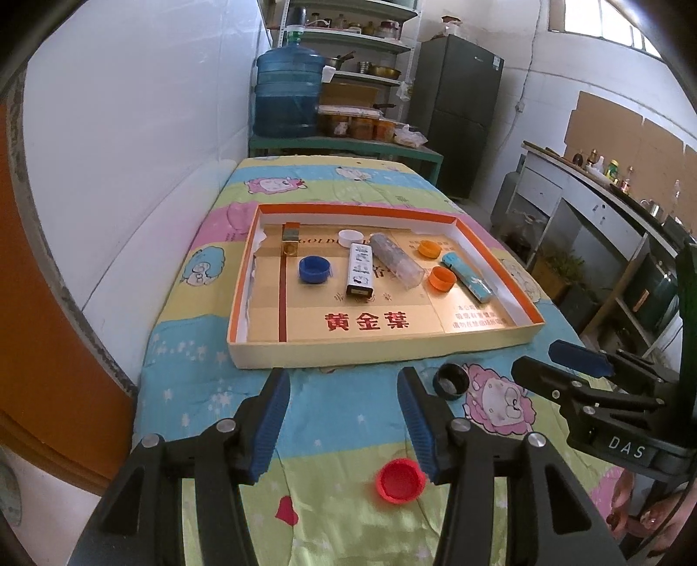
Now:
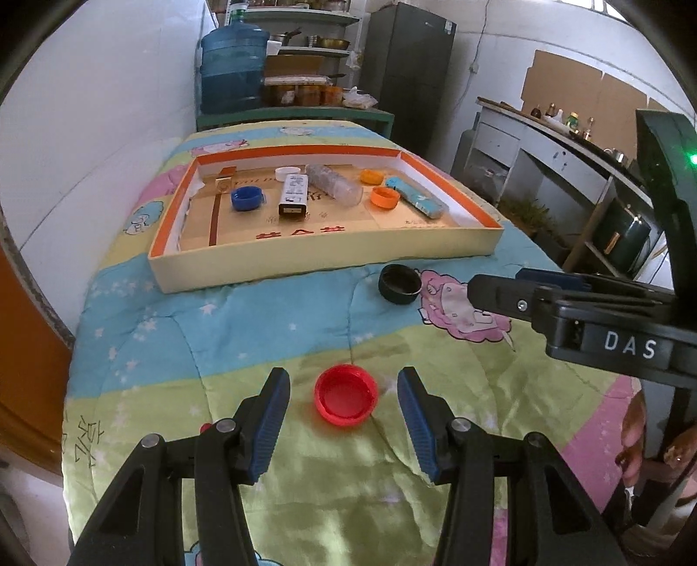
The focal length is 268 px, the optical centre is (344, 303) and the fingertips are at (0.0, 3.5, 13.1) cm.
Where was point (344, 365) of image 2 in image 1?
[402, 458]
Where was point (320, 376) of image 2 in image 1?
[382, 466]
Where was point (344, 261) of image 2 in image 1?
[406, 356]
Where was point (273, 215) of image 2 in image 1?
[340, 293]
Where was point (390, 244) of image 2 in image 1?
[447, 343]
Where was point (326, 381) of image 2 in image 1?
[387, 470]
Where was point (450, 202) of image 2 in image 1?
[499, 284]
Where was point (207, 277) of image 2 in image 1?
[282, 361]
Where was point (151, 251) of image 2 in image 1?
[229, 334]
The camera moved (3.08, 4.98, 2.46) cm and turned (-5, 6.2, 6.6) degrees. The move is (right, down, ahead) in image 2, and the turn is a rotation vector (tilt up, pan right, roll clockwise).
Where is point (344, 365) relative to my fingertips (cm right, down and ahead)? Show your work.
In image 1: (402, 458)
Lens distortion: too large to triangulate
Depth ≈ 13.3 cm
Right of the camera = (x - centre x) · depth / focal length = (344 - 344) · 13.3 / 268 = 0.0 cm
Down from the camera = (y - centre y) · depth / focal length = (365 - 303) · 13.3 / 268 = 3.1 cm
From the fingertips = (right, down, depth) - fingertips = (0.0, 3.1, 13.3) - (0.0, 3.5, 13.1) = (0.0, -0.4, 0.2) cm
If I closed now, would that point be between the fingertips? yes
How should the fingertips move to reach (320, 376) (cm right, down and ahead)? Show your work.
In image 1: (382, 466)
Lens distortion: too large to triangulate
Depth ≈ 12.7 cm
Right of the camera = (x - centre x) · depth / focal length = (320 - 344) · 12.7 / 268 = -1.1 cm
Down from the camera = (y - centre y) · depth / focal length = (376 - 303) · 12.7 / 268 = 3.5 cm
From the fingertips = (right, down, depth) - fingertips = (-1.1, 3.5, 12.7) - (0.0, 3.5, 13.1) = (-1.1, 0.0, -0.4) cm
If I closed now, would that point be between the fingertips? yes
